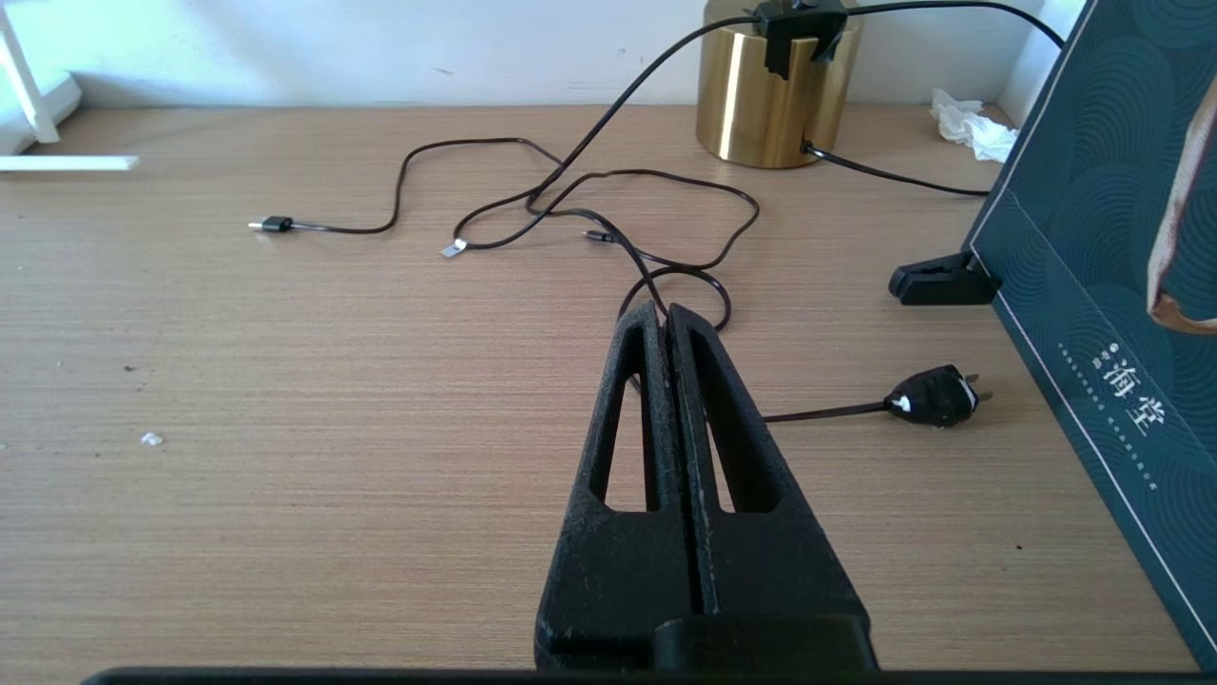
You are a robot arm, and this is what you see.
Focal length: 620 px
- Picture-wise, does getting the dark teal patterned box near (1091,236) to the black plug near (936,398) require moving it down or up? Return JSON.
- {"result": "down"}
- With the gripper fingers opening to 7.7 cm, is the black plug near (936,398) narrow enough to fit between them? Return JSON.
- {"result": true}
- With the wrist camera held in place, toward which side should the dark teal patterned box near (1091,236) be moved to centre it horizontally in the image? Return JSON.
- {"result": "left"}
